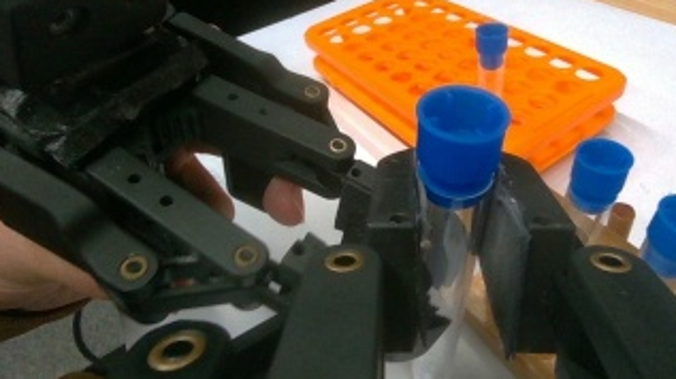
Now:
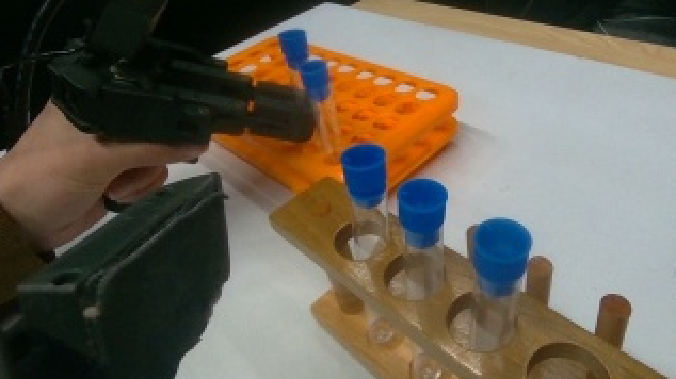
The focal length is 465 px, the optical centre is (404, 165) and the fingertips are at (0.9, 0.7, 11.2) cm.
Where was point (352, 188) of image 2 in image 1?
[581, 189]
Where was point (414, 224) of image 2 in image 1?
[672, 250]
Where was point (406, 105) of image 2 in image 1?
[563, 83]
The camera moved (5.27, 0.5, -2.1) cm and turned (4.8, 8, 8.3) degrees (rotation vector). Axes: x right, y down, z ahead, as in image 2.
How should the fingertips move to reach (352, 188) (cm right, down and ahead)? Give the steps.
Match in image 1: (581, 189)
Lens distortion: small
Without the rotation = (581, 189) rotated by (-4.8, -8, -8.3) degrees = (515, 206)
Parallax in x = 515 - 352 = 163 px
Pixels from centre = 515 - 404 = 111 px
Depth = (focal length × move right - pixels from centre × move ahead) / parallax = (465 × 5.27 - 111 × (-2.1)) / 163 = (2450.55 - (-233.1)) / 163 = 2683.65 / 163 = 16.5 cm
Right of the camera = (x - centre x) × depth / focal length = (352 - 404) × 16.5 / 465 = -1.8 cm
Down from the camera = (y - centre y) × depth / focal length = (188 - 165) × 16.5 / 465 = 0.8 cm
From the fingertips = (right, down, depth) - fingertips = (-1.8, 0.8, 16.5) - (0.9, 0.7, 11.2) = (-2.7, 0.1, 5.3) cm
Between the fingers? no
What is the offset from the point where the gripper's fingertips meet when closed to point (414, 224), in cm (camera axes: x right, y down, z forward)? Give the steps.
Match in image 1: (672, 250)
Lens distortion: small
Without the rotation = (672, 250) rotated by (-4.8, -8, -8.3) degrees = (606, 250)
Parallax in x = 606 - 414 = 192 px
Pixels from centre = 606 - 404 = 202 px
Depth = (focal length × move right - pixels from centre × move ahead) / parallax = (465 × 5.27 - 202 × (-2.1)) / 192 = (2450.55 - (-424.2)) / 192 = 2874.75 / 192 = 15.0 cm
Right of the camera = (x - centre x) × depth / focal length = (414 - 404) × 15.0 / 465 = 0.3 cm
Down from the camera = (y - centre y) × depth / focal length = (224 - 165) × 15.0 / 465 = 1.9 cm
From the fingertips = (right, down, depth) - fingertips = (0.3, 1.9, 15.0) - (0.9, 0.7, 11.2) = (-0.6, 1.2, 3.8) cm
Between the fingers? no
